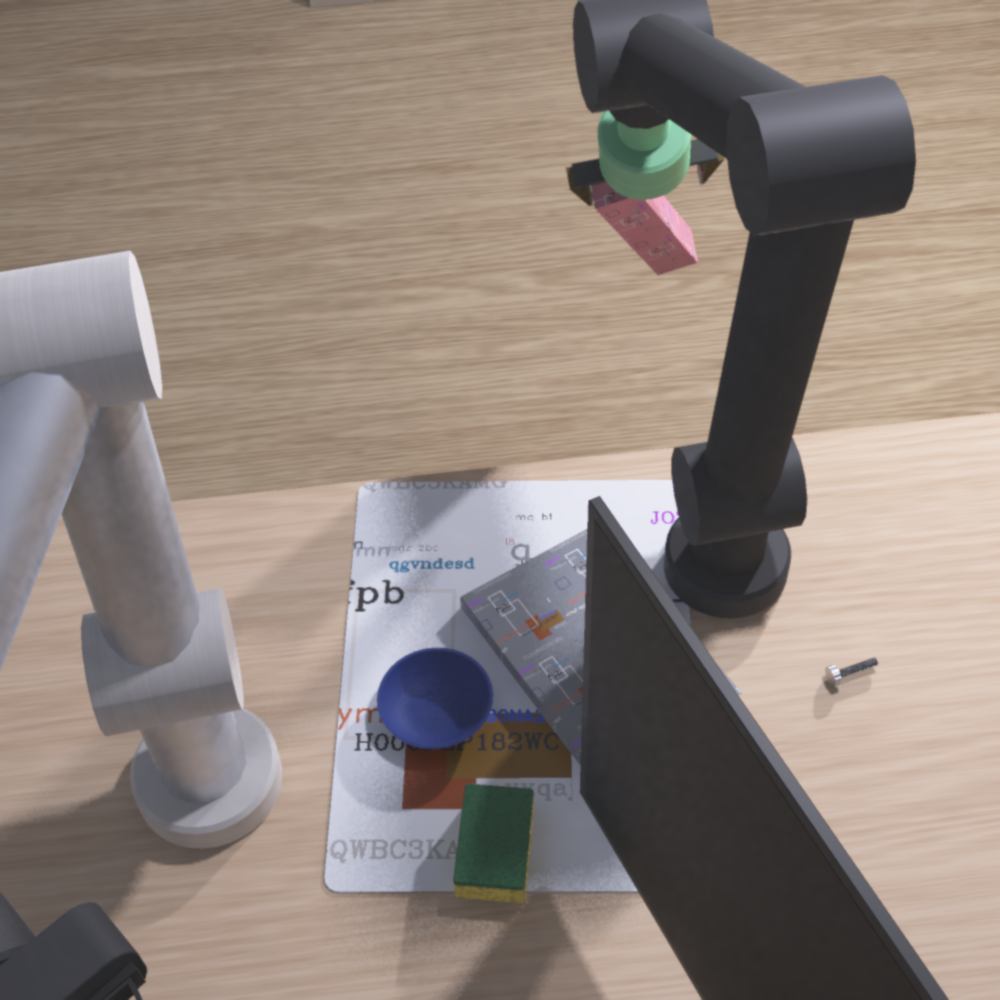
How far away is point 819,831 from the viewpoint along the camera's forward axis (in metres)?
0.756

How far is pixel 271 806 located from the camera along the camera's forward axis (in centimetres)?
127.3

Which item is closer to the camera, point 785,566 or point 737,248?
point 785,566

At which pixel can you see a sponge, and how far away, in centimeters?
[494,843], 121.9 centimeters

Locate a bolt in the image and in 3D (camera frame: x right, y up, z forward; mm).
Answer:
(847, 671), at (304, -150, 1332)

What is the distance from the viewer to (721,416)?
1.203 meters

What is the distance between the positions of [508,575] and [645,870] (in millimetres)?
381

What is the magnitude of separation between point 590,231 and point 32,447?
80.92 inches

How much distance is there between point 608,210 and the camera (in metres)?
1.451

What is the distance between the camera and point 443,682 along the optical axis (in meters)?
1.344

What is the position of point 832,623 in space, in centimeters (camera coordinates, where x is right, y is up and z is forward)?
(30.1, -11.2, 137.8)

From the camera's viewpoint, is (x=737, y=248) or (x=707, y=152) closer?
(x=707, y=152)

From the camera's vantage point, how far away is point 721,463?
4.086 ft

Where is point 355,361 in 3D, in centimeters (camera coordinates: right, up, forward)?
(-25.3, 24.2, 266.5)

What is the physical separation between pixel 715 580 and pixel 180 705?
0.502 m

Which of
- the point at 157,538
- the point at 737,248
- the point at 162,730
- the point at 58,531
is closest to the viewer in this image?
the point at 157,538

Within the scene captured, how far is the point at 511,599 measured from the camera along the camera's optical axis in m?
1.381

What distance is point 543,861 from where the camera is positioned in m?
1.242

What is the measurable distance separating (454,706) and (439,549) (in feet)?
0.570
